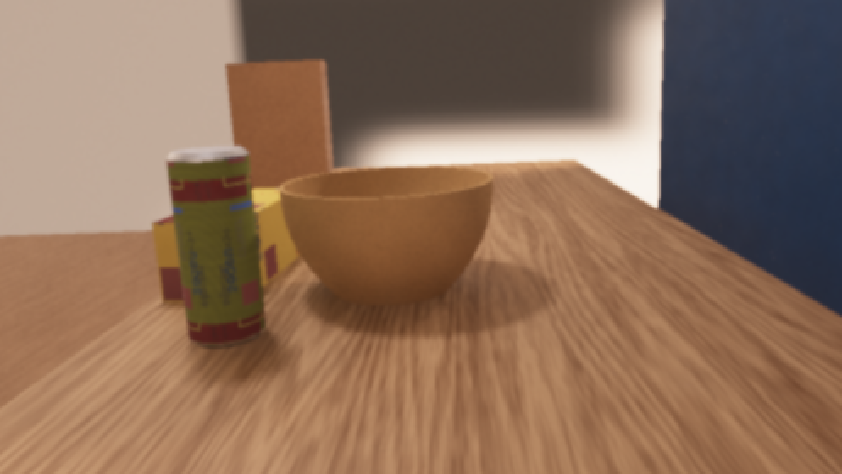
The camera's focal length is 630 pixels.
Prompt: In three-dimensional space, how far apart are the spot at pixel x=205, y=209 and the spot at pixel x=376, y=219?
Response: 11 centimetres

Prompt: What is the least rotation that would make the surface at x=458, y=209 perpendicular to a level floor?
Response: 5 deg

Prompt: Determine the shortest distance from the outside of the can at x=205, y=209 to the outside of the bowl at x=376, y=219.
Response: 3 centimetres

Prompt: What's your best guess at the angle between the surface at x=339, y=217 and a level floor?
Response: 85 deg

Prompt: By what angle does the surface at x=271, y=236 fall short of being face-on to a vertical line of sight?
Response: 90 deg

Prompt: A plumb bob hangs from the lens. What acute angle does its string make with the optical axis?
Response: 77 deg

